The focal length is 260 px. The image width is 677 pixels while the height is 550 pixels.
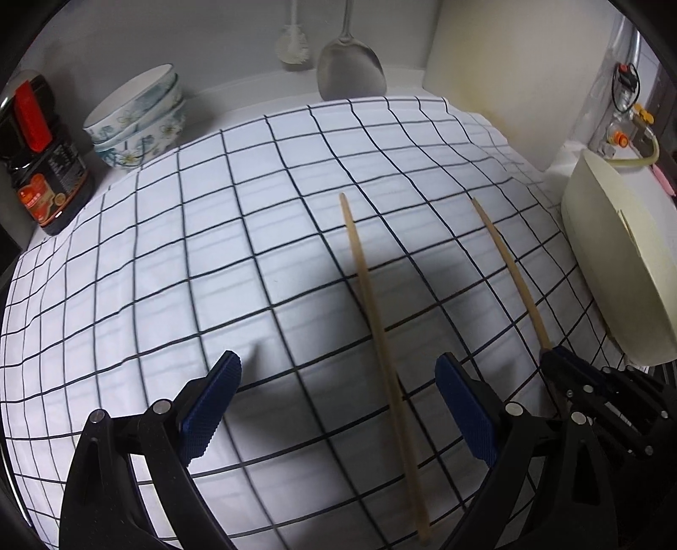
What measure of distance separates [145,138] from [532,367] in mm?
377

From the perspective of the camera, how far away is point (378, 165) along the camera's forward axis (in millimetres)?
218

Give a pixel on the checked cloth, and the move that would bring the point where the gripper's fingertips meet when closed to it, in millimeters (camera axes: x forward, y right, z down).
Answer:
(169, 262), offset (26, -120, -48)

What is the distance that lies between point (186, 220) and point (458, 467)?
25.0 cm

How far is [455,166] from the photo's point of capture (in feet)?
0.752

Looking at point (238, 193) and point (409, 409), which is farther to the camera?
point (238, 193)

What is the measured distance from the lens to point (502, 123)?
0.915 feet

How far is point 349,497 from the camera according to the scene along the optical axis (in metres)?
0.098

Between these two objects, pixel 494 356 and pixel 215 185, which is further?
pixel 215 185

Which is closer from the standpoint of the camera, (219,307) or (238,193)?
(219,307)

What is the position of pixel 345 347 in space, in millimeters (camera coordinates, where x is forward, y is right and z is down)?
(139, 4, 36)

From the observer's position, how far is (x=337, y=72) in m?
0.231

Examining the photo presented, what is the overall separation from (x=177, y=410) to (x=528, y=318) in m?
0.212

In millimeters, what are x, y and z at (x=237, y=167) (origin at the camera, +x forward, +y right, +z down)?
(201, -89, -101)

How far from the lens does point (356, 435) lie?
0.115 m

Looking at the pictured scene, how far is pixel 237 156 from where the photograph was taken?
0.204m

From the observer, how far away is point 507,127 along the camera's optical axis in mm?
276

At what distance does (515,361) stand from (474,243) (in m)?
0.095
